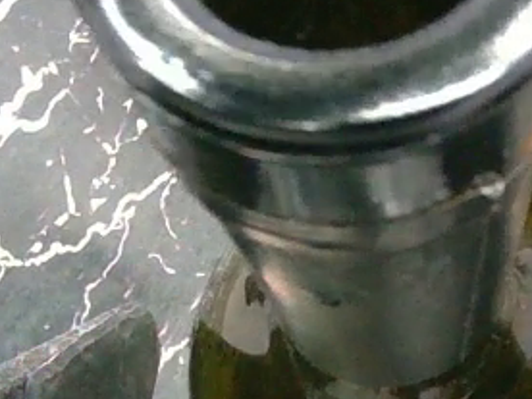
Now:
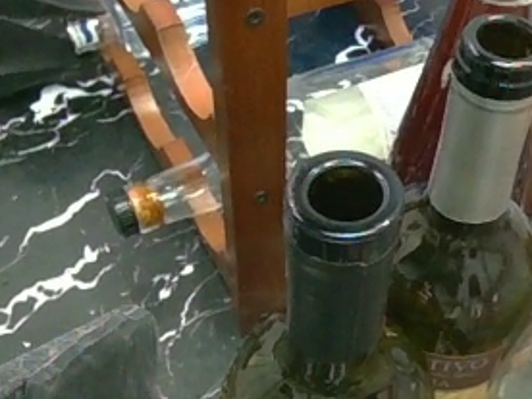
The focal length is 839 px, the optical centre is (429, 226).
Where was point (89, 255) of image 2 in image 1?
[30, 81]
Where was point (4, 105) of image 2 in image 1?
out of view
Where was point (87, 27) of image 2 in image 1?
out of view
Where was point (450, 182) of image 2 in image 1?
out of view
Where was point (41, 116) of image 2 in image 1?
out of view
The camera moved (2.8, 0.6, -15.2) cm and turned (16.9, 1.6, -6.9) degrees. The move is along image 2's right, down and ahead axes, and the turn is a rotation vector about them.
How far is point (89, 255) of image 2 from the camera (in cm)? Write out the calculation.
In image 1: (30, 81)
Lens distortion: small
Without the rotation = (30, 81) rotated by (-16.9, -1.6, 6.9) degrees = (13, 281)
Parallax in x = 13 - 89 = -76 px
Pixels from centre = 13 - 429 = -416 px
Depth = (focal length · move right - pixels from centre · move ahead) / parallax = (839 · 2.8 - (-416) · (-15.2)) / (-76) = (2349.2 - 6323.2) / (-76) = -3974 / (-76) = 52.3 cm
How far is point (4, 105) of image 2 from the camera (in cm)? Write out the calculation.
In image 1: out of view, so can't triangulate
Depth ≈ 59.8 cm
